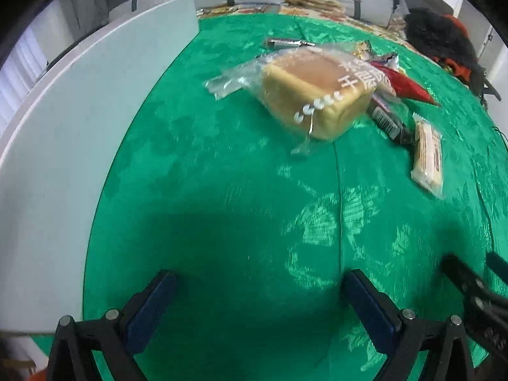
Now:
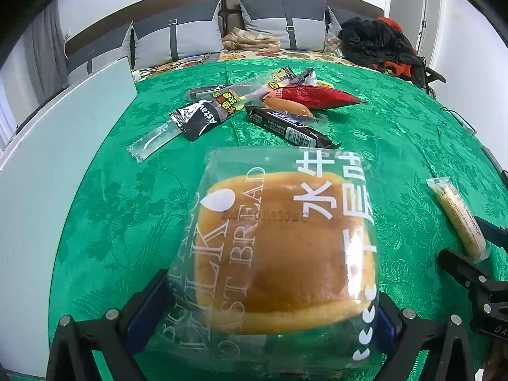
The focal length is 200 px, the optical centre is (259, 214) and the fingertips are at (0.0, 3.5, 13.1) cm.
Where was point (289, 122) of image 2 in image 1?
[378, 103]
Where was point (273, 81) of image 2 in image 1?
[355, 51]
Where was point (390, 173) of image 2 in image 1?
[447, 175]
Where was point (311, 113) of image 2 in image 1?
[396, 99]
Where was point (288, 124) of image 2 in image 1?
[378, 104]
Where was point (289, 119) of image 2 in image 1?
[379, 100]
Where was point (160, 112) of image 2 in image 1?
[232, 53]
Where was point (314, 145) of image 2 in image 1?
[396, 133]
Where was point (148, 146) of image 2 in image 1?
[229, 85]
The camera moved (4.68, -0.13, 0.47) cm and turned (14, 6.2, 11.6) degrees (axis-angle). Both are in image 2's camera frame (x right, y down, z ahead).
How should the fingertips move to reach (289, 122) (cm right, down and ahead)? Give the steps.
Same point in image 1: (378, 103)
Lens distortion: too large to triangulate
Estimated depth ≈ 17.6 cm
Right of the camera ≈ 2.9 cm
Down from the camera ≈ -8.7 cm
From the fingertips = (right, down, depth) − fingertips = (2.9, -8.7, 17.6) − (0.0, 3.5, 13.1) = (2.9, -12.2, 4.5) cm
Between the fingers? no
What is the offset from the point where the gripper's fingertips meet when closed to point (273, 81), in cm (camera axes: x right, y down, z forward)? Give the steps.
Same point in image 1: (355, 51)
Lens distortion: too large to triangulate
Estimated depth ≈ 24.0 cm
Right of the camera ≈ 2.0 cm
Down from the camera ≈ -19.0 cm
From the fingertips = (right, down, depth) − fingertips = (2.0, -19.0, 24.0) − (0.0, 3.5, 13.1) = (2.0, -22.5, 10.9) cm
Between the fingers? no
